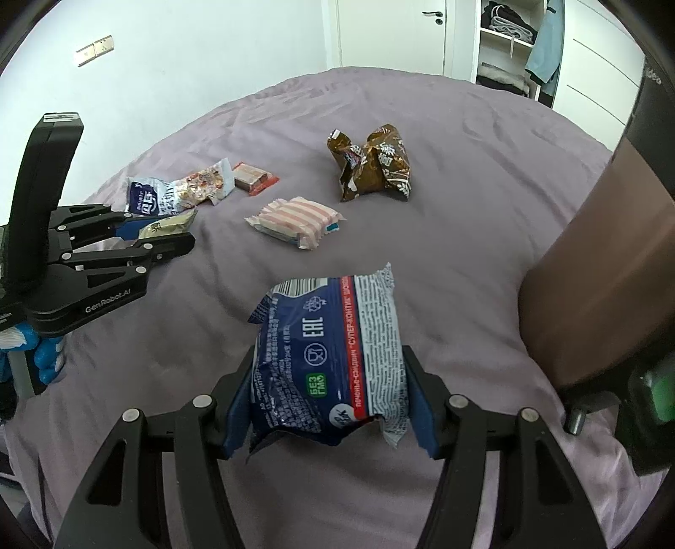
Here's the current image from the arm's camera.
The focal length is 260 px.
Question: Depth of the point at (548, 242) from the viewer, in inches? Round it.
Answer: 7

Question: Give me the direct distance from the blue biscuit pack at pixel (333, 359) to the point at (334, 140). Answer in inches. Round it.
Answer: 8

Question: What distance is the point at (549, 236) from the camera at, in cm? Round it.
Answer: 18

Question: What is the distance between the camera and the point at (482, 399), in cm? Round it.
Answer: 11

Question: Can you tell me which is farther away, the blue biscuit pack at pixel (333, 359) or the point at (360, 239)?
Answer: point at (360, 239)

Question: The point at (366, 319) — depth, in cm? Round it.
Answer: 9

